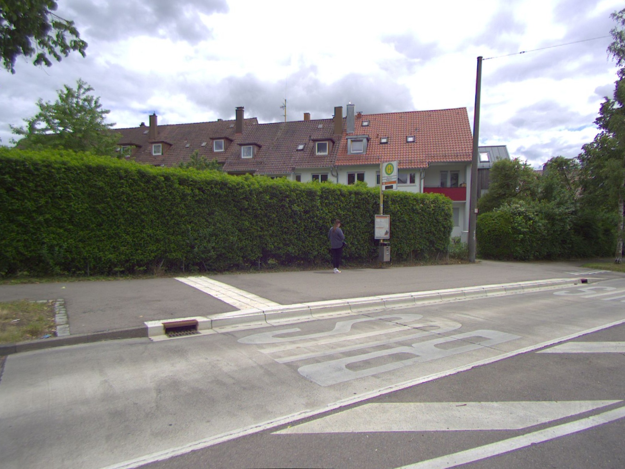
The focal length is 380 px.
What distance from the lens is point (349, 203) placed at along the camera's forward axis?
569 inches

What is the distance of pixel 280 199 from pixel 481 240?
13618mm

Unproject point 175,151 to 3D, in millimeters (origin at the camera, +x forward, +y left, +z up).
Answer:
(36358, 13140, 7614)

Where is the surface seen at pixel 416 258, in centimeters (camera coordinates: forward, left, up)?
(1718, -456, -104)

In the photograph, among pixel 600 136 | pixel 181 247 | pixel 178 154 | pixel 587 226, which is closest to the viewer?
pixel 181 247

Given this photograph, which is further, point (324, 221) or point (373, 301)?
point (324, 221)

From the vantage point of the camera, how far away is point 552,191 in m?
25.6

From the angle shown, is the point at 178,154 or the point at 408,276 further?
the point at 178,154

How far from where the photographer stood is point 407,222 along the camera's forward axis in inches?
647

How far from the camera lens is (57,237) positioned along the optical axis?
356 inches

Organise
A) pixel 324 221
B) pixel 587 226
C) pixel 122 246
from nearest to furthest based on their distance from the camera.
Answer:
1. pixel 122 246
2. pixel 324 221
3. pixel 587 226

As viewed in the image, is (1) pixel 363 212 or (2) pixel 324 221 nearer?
(2) pixel 324 221

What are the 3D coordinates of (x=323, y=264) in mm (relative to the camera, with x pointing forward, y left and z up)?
(13945, -369, -1046)

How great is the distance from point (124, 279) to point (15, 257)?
8.07 feet

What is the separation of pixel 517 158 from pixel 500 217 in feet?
13.0

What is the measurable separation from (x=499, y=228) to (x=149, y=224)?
18.1 m

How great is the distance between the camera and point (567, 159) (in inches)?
1185

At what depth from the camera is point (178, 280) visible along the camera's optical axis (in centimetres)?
938

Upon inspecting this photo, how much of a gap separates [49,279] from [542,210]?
23546 mm

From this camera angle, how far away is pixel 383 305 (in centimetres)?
842

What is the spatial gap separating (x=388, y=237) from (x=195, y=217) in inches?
324

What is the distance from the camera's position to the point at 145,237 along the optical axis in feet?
33.6

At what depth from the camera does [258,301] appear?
7.31 meters
